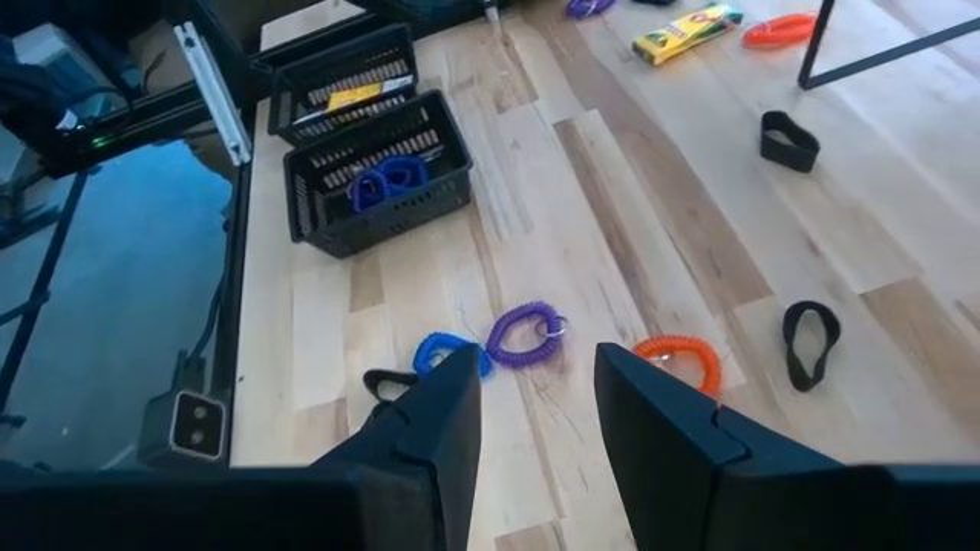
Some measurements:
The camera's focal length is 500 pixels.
- What's the remaining forward stroke to the black frame rail located at x=807, y=81?
- 0.352 meters
- How should I move — left/right, up/down — so the gripper aims at the black frame rail located at x=807, y=81?
- 0.249 meters right / 0.064 meters up
- Looking at the image, is the orange coil located at x=662, y=345 situated on the gripper's left or right?
- Right
